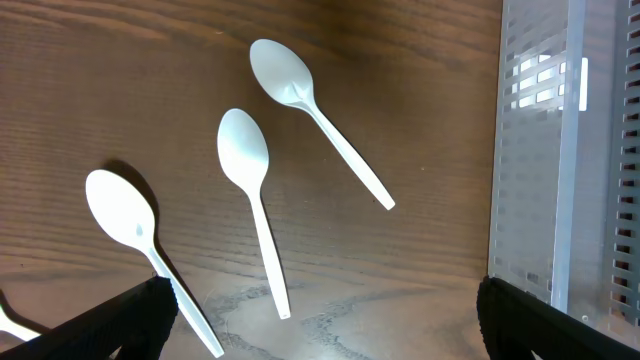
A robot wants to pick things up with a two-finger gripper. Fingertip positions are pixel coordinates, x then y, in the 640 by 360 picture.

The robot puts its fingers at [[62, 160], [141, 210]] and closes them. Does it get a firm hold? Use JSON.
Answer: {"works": false, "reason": "finger_hits_object"}

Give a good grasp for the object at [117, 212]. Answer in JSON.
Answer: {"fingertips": [[97, 240], [158, 187]]}

